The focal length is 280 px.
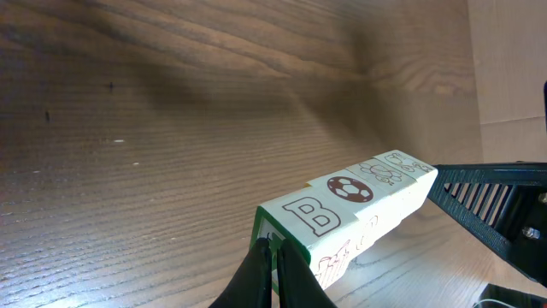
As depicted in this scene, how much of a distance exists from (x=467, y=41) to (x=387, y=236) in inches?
22.49

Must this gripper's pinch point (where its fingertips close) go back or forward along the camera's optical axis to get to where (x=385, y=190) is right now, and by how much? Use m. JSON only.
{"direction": "forward", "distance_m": 0.026}

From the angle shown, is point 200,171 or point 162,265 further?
point 200,171

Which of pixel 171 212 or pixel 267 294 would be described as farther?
pixel 171 212

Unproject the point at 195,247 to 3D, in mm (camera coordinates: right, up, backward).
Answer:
(-60, -69, -206)

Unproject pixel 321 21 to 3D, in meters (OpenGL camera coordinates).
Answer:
(0.052, 0.151, -0.313)

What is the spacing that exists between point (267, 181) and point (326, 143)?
0.307 feet

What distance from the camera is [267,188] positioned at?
25.3 centimetres

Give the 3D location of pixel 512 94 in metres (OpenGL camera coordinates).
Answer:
(0.542, 0.138, -0.629)

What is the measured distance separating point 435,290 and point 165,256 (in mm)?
485

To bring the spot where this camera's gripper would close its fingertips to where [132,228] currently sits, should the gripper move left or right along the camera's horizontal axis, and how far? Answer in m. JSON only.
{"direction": "left", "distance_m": 0.092}

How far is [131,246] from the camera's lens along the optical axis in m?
0.179

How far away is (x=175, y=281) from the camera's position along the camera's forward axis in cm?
19.6

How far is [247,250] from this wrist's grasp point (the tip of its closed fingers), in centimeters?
15.0

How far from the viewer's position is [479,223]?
0.164m

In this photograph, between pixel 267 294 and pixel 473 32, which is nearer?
pixel 267 294

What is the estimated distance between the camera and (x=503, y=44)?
0.628m

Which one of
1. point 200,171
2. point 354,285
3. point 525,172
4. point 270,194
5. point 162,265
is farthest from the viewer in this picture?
point 354,285

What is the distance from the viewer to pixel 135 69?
186 mm

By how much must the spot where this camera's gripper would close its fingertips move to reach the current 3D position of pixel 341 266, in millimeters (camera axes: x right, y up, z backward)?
(26, -9, -11)

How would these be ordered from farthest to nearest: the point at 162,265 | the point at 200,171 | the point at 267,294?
the point at 200,171, the point at 162,265, the point at 267,294

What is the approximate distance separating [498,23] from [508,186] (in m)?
0.670

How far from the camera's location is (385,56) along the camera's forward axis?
0.403m

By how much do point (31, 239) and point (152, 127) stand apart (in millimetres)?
91

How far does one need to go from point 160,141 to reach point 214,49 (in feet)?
0.289

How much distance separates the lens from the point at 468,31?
669 millimetres

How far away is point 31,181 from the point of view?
149 millimetres
